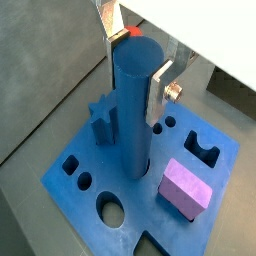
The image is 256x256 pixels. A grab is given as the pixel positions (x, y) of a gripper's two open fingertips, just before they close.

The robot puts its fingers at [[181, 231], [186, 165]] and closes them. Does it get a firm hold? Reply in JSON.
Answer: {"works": true}

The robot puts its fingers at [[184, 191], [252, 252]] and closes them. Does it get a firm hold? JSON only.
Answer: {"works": false, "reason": "finger_hits_object"}

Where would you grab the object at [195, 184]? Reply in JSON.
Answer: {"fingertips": [[170, 222], [189, 165]]}

